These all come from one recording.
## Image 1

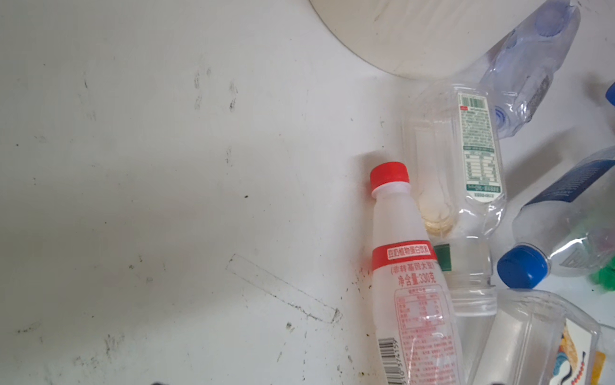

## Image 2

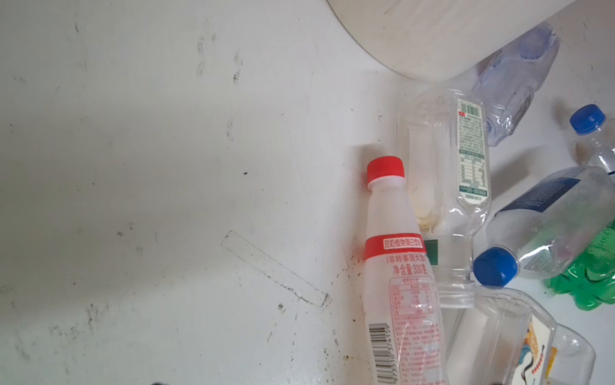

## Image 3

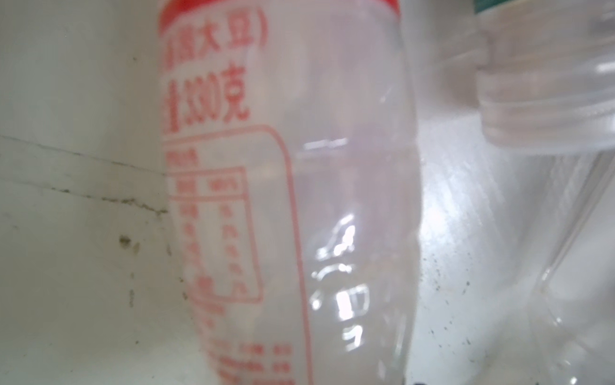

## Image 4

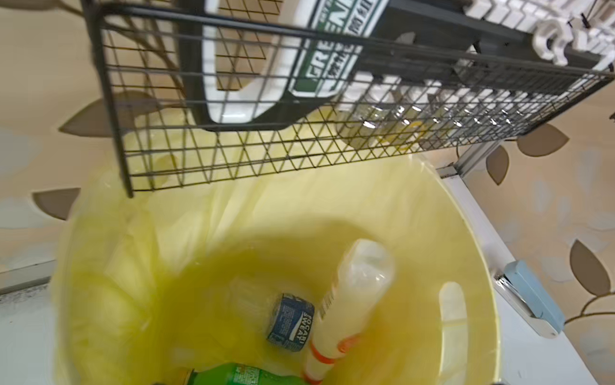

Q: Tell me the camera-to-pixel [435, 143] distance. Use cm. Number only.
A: 24.6
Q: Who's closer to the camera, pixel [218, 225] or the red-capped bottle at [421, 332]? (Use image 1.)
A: red-capped bottle at [421, 332]
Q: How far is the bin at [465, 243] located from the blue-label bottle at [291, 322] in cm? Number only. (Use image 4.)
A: 21.8
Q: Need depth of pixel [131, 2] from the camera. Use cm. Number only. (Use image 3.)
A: 9.0
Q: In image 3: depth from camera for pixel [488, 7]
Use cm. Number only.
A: 6.7
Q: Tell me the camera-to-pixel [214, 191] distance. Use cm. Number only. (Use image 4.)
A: 29.3
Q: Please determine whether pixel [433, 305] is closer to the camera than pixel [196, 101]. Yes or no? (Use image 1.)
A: Yes
